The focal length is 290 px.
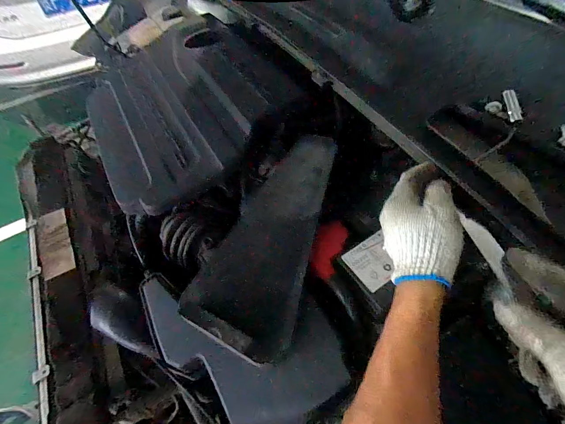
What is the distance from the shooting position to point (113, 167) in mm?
495

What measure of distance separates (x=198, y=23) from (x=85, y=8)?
1.510m

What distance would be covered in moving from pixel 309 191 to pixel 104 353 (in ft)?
1.284

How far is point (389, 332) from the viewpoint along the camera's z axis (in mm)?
273

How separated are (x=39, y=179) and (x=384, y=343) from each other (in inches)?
30.49

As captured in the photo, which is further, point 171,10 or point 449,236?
point 171,10

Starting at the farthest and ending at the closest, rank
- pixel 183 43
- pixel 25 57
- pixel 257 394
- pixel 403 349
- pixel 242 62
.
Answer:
pixel 25 57
pixel 183 43
pixel 242 62
pixel 257 394
pixel 403 349

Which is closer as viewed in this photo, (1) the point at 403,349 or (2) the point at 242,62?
(1) the point at 403,349

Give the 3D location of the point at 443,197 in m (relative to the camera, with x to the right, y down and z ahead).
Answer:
(0.163, -0.015, 0.291)

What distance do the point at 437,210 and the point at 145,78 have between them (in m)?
0.614

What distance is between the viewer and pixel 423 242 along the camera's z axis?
27.4 cm

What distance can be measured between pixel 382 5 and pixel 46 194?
800mm

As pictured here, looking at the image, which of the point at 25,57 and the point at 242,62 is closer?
the point at 242,62

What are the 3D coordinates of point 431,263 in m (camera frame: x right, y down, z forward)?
(0.139, 0.048, 0.268)

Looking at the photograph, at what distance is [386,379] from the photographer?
25.7 centimetres

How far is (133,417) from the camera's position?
440 millimetres

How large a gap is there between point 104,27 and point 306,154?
95.9cm

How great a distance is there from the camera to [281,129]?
1.623 feet

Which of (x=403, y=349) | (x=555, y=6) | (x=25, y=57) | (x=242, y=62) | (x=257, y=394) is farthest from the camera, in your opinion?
(x=25, y=57)

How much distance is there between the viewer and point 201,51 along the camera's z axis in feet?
2.018

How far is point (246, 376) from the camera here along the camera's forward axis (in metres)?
0.350

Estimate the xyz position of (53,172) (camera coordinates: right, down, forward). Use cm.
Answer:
(-54.5, -9.5, 68.2)

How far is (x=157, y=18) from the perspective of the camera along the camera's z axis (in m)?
0.888
